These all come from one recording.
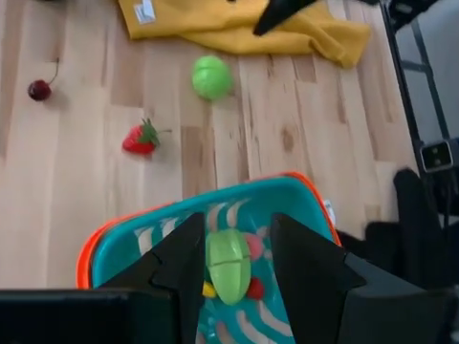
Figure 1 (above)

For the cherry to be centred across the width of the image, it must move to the right.
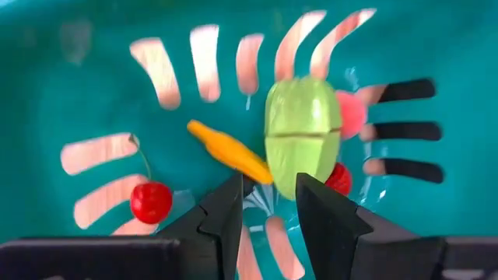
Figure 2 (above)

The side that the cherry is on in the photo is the left.
